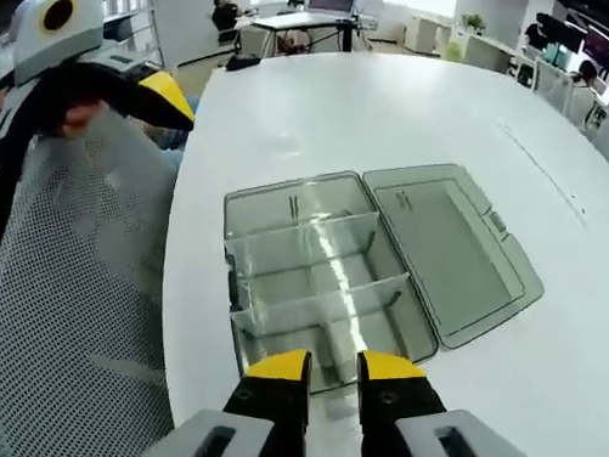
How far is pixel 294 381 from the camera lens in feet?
0.269

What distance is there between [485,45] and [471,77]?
11.020 ft

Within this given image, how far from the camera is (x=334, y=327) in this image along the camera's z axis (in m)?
0.181

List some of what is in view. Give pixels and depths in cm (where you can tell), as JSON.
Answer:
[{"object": "clear box", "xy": [319, 277]}, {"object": "divider", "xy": [325, 308], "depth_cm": 16.1}, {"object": "white table", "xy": [597, 343]}]

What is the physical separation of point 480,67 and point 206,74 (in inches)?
156.99

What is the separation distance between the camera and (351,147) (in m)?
0.317

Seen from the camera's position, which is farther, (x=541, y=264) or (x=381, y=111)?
(x=381, y=111)

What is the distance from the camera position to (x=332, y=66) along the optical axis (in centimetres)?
54.8

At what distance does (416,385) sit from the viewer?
69 mm

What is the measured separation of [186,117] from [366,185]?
0.493 feet

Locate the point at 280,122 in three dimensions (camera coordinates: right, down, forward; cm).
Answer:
(-3.9, -16.2, 36.7)

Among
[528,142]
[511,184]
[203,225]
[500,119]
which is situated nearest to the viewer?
[203,225]

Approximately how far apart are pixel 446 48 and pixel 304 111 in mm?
3972

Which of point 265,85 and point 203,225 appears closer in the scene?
point 203,225

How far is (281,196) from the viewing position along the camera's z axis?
0.219 metres

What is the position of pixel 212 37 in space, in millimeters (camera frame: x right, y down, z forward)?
(-1641, -3247, 3249)

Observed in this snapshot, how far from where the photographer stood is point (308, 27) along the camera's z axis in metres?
0.584

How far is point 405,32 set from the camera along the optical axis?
3221 mm
